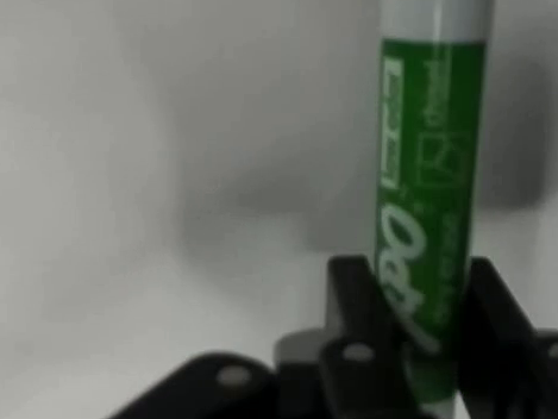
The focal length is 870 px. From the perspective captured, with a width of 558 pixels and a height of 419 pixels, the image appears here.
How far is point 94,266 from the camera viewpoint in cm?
19.4

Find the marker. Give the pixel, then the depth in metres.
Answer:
(432,124), 0.145 metres

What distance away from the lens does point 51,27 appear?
0.177 m

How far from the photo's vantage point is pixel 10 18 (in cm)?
17.6

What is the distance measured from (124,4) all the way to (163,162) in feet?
0.111

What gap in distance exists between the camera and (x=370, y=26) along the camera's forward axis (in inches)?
6.96

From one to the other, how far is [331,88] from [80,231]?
6.3cm

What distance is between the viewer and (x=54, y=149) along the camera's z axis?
0.607ft

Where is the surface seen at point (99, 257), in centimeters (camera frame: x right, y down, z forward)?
(-4.0, 1.1, 19.4)

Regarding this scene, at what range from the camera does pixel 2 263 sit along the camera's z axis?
0.194m

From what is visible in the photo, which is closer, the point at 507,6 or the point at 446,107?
the point at 446,107

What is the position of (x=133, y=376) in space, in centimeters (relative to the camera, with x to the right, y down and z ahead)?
(-3.4, 3.9, 20.4)

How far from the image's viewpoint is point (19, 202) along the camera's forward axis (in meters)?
0.189

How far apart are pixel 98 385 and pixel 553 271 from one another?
108 mm

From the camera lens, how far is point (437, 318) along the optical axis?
0.156 m

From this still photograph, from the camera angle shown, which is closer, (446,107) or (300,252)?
(446,107)

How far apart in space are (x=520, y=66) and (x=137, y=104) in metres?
0.079

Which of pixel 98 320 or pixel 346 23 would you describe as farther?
pixel 98 320
